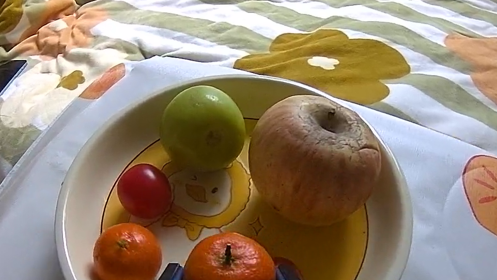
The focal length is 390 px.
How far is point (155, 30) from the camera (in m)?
0.739
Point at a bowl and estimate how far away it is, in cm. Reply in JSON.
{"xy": [359, 254], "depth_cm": 20.5}
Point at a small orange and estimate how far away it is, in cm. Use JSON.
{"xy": [127, 250], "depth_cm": 18.6}
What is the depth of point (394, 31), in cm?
66.2
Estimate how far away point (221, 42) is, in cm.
69.1
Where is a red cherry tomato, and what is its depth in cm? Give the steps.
Pixel: (144, 191)
Edges: (126, 170), (163, 212)
Apparent span = √((163 - 126)² + (212 - 170)²) = 56 px
Actual span ≈ 3.4 cm
Distance = focal length × actual span / apparent span = 390 × 3.4 / 56 = 23.7 cm
